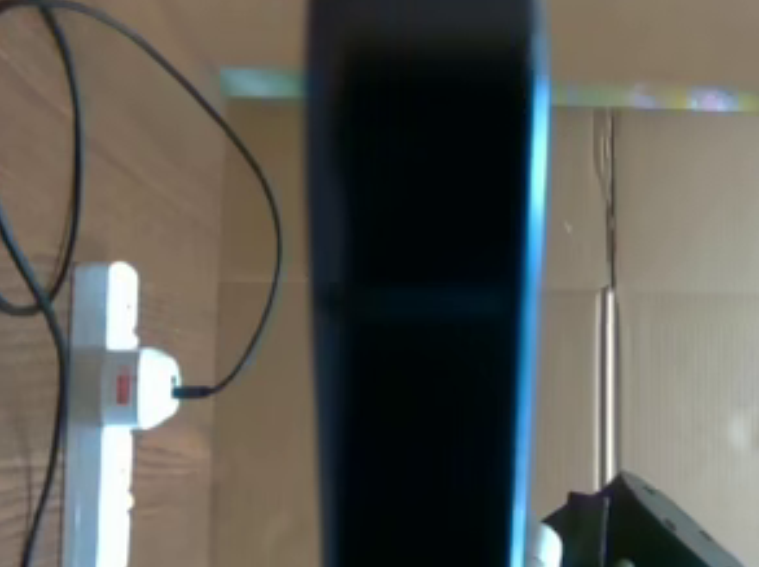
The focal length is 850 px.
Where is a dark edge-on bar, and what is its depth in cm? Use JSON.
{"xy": [428, 270], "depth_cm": 5.0}
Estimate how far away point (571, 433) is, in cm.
93.6
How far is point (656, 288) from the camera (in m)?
0.952
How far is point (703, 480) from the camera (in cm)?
93.4
